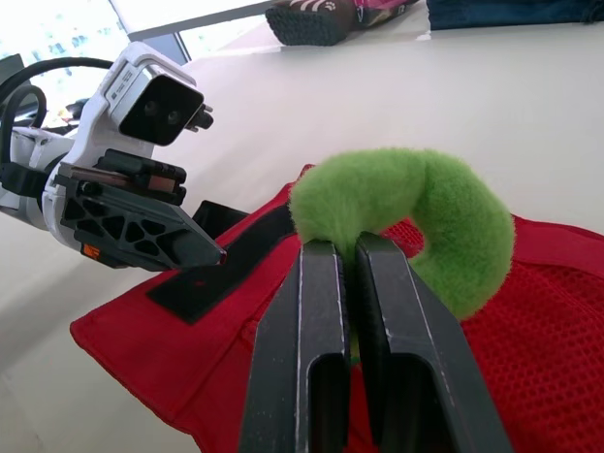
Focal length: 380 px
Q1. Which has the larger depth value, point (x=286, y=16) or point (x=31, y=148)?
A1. point (x=286, y=16)

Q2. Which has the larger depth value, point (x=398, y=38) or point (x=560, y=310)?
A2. point (x=398, y=38)

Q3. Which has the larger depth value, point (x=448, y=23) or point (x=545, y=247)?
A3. point (x=448, y=23)

